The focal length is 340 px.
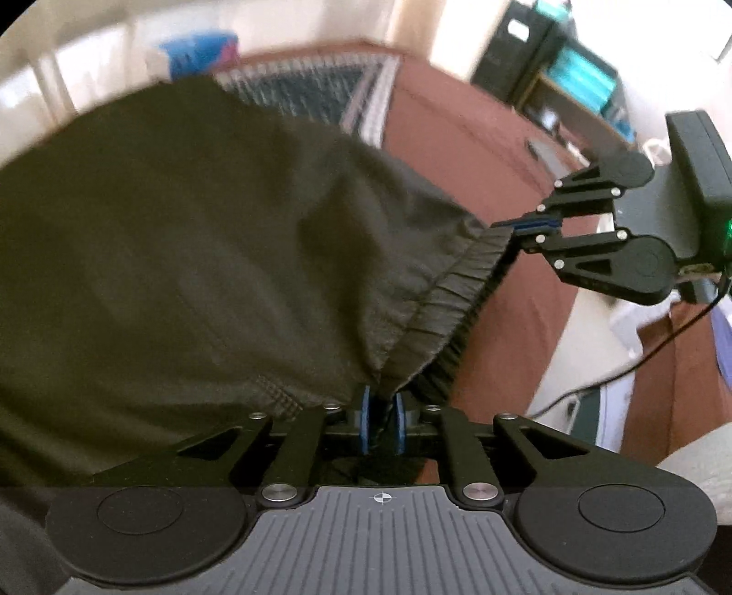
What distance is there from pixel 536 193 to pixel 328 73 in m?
0.34

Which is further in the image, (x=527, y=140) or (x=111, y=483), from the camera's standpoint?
(x=527, y=140)

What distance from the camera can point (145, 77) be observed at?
1.151 feet

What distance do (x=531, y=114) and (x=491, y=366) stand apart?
1355mm

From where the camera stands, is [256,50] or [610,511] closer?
[610,511]

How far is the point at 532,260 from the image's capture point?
31.1cm

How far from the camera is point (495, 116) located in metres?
0.49

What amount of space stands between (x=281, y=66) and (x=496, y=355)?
482 millimetres

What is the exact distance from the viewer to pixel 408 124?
378 mm

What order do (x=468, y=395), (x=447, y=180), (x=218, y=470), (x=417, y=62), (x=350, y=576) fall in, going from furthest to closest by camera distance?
(x=417, y=62)
(x=447, y=180)
(x=468, y=395)
(x=218, y=470)
(x=350, y=576)

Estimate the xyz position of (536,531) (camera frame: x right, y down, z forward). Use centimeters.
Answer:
(2.8, 3.8, 4.6)

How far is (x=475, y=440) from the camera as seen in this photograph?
8.0 centimetres

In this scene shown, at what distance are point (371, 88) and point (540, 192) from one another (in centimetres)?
27.6

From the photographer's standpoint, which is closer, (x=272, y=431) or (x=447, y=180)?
(x=272, y=431)

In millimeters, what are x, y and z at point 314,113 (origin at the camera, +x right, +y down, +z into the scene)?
(-69, -228, 339)

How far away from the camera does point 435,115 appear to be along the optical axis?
1.362 ft

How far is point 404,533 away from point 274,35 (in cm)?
71.8

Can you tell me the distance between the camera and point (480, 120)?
452 millimetres

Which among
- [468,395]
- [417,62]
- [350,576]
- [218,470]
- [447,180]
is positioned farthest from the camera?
[417,62]

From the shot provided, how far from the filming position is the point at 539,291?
0.29 metres

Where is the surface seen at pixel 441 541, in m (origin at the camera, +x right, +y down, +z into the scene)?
(0.011, 0.038, 0.047)

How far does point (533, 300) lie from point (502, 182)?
16.7 cm

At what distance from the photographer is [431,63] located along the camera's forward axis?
0.56 m
